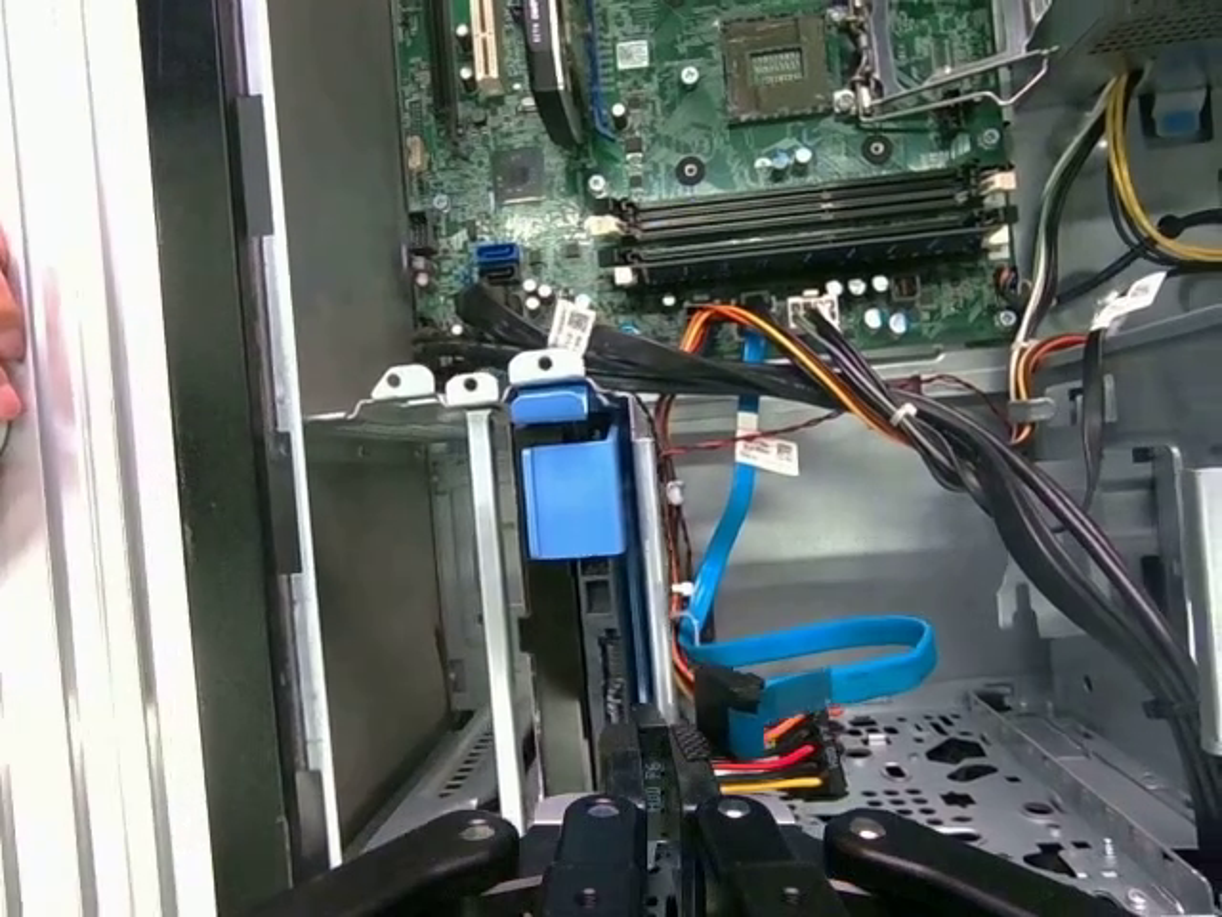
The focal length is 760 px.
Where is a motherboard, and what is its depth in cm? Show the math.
Position in the image: (638, 161)
Endpoints: (407, 174), (1009, 174)
Size in pixels = 1009 - 407 = 602 px
True size ≈ 23.9 cm
Depth = focal length × true size / size in pixels = 760 × 23.9 / 602 = 30.2 cm
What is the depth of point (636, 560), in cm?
18.5
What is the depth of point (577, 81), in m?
0.270
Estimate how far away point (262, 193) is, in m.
0.169
